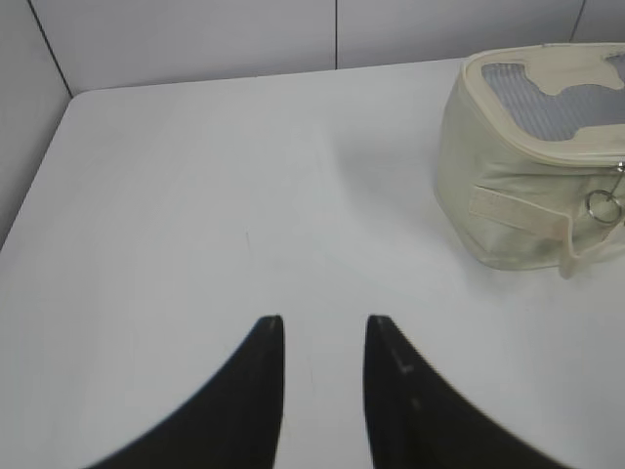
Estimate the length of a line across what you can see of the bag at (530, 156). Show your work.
True span ≈ 20.6 cm
Edges: (530, 47), (530, 268)
Span in pixels = 268 − 47 = 221 px
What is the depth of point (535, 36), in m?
0.780
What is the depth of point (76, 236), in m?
0.503
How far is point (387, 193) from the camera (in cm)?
53.6
